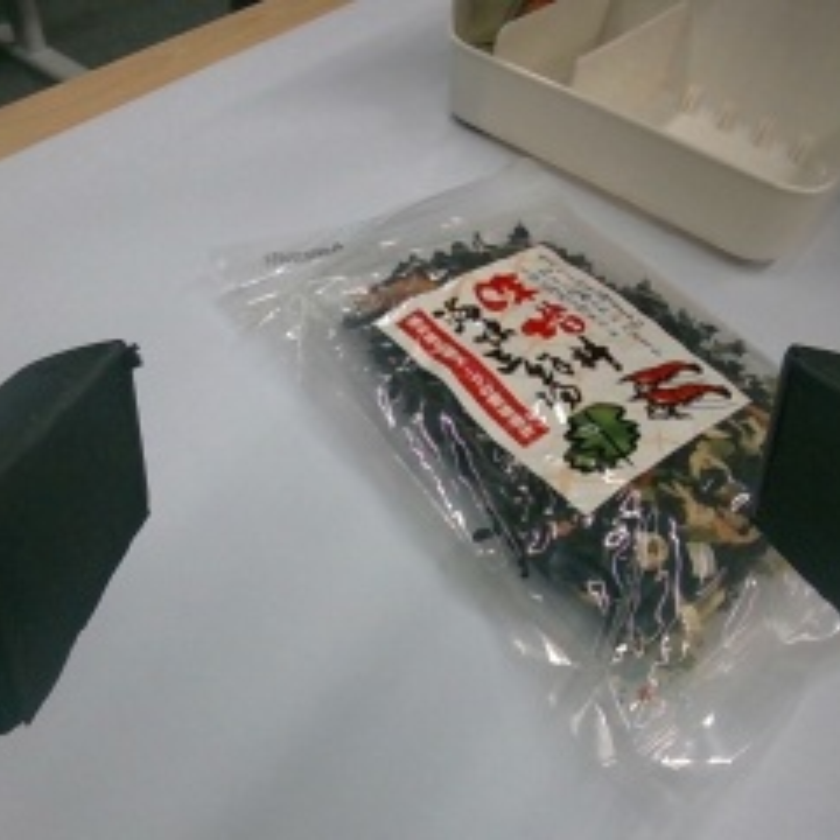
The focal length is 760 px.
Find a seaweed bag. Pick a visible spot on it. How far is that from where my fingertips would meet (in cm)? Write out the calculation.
Where the fingertips would meet: at (435, 387), depth ≈ 10.8 cm
Seaweed bag: at (565, 397), depth ≈ 29.0 cm
Ahead = object depth − fingertip depth = 29.0 − 10.8 = 18.2 cm
Right of the fingertips ≈ 5.7 cm
Down from the fingertips ≈ -0.4 cm
Total distance = √(ahead² + right² + down²) = √(18.2² + 5.7² + (-0.4)²) = 19.1 cm
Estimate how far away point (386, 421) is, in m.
0.289
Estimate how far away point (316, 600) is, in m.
0.254
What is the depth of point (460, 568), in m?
0.267
